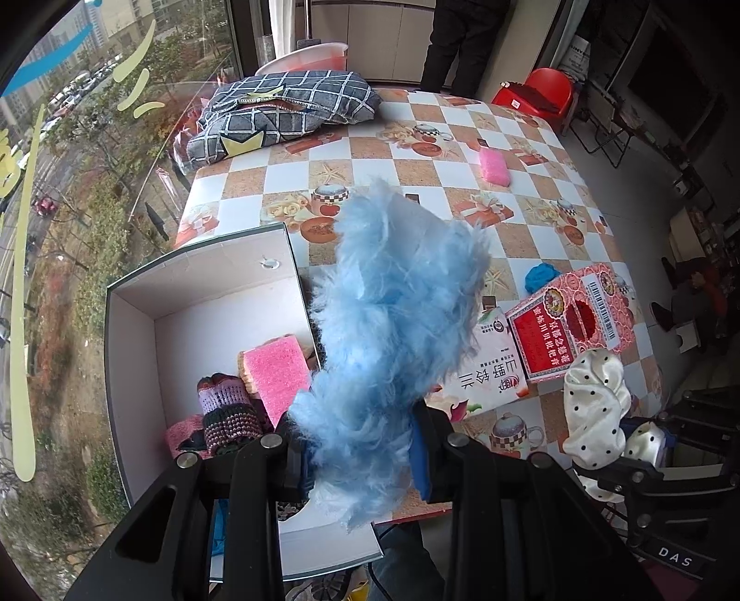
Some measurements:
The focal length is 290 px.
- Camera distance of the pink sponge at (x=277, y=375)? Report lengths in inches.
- ~8.5in.
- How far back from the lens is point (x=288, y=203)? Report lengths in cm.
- ~35.8cm.
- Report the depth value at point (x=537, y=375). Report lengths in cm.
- ~22.7cm.
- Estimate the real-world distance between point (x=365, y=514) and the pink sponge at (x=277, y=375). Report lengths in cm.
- ~15.0cm.
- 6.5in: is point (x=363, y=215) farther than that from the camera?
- No.
